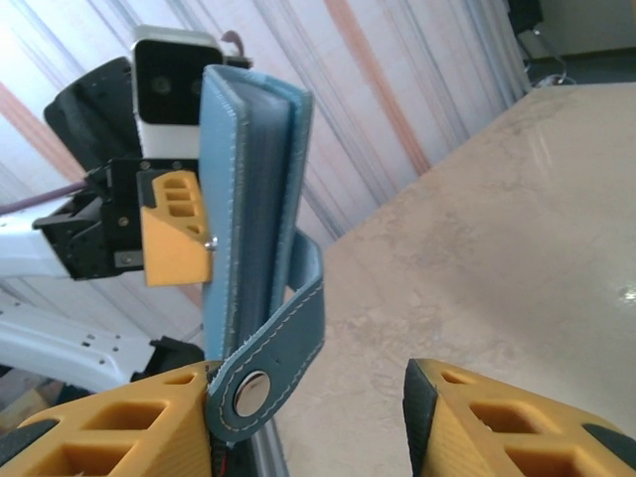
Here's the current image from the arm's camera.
Q: I'd like the distance from the camera to the spot at pixel <424, 117>. (in cm)
A: Approximately 77.9 cm
Q: Please report the distance between the lens and the spot at pixel <478, 47>. (in cm)
A: Approximately 74.7 cm
Q: What's the distance from my viewpoint to the spot at pixel <492, 333>? (in cm)
A: Approximately 39.9 cm
Q: Can you tell if the spot at pixel <522, 387> is more than 80 cm away from the camera? Reply YES or NO.
A: NO
Q: How far away does the spot at pixel <539, 217> sit from the point where this was shot? (in cm)
A: Approximately 48.7 cm
Q: I'd like to know which is nearer the camera: the spot at pixel <422, 388> or the spot at pixel <175, 106>.
A: The spot at pixel <422, 388>
